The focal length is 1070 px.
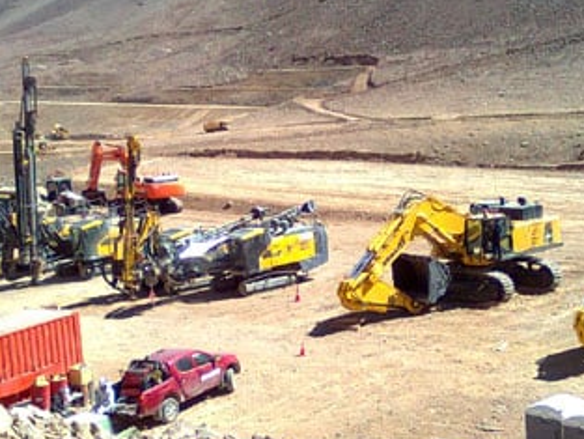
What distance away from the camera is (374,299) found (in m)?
21.0

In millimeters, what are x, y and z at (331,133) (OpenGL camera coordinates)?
(2031, 4445, -55184)

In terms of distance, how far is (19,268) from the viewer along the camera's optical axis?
2867cm

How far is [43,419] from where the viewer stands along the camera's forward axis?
13305mm

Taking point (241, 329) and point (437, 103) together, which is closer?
point (241, 329)

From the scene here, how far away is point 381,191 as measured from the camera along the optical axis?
125 feet

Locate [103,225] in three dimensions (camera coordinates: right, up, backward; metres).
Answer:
(-5.12, -0.15, -29.20)

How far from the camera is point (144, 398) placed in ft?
50.8

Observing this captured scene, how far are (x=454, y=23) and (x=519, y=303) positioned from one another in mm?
59909

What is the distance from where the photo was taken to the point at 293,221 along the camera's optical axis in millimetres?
26767

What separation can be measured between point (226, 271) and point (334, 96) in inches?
1924

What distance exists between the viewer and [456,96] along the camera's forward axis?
63542mm

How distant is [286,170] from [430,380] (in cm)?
2819

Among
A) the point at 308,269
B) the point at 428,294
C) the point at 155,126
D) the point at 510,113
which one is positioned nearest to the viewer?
the point at 428,294

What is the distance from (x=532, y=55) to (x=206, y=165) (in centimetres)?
2822

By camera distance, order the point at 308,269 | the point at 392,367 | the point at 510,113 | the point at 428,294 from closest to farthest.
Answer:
the point at 392,367, the point at 428,294, the point at 308,269, the point at 510,113

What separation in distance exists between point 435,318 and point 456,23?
60754mm

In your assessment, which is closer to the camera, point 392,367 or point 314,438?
point 314,438

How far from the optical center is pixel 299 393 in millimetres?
17015

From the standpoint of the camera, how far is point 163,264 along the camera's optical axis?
80.7 ft

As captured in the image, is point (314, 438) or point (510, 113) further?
point (510, 113)

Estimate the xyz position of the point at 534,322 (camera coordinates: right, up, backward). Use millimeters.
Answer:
(4636, -1960, -20367)

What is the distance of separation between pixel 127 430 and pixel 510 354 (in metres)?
7.17
